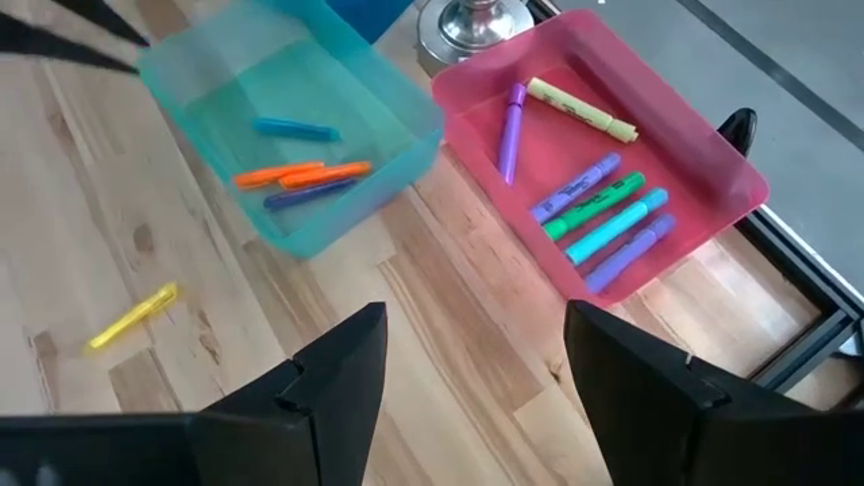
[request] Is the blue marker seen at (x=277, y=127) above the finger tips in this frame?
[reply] Yes.
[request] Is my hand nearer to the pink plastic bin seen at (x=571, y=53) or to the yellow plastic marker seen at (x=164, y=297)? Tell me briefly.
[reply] The answer is the yellow plastic marker.
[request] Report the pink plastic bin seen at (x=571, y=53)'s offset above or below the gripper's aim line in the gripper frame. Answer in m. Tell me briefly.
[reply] Go 0.082 meters up.
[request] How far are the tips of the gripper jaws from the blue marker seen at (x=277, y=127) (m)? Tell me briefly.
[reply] Looks like 0.408 meters.
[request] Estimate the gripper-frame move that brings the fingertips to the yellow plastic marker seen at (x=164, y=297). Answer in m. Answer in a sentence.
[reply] Move the gripper 0.254 meters left, 0.123 meters down and 0.245 meters forward.
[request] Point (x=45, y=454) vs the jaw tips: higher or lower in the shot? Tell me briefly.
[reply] In the shot, point (x=45, y=454) appears lower than the jaw tips.
